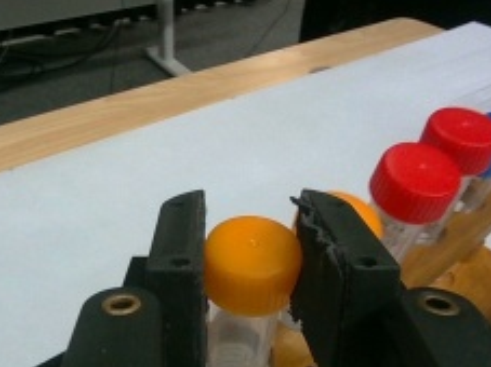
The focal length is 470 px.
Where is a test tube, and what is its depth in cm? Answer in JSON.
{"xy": [416, 178], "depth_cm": 11.7}
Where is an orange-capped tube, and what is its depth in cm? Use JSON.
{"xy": [254, 257], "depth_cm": 9.2}
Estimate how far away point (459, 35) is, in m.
0.569
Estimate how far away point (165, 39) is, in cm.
179.7
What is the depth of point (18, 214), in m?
0.295
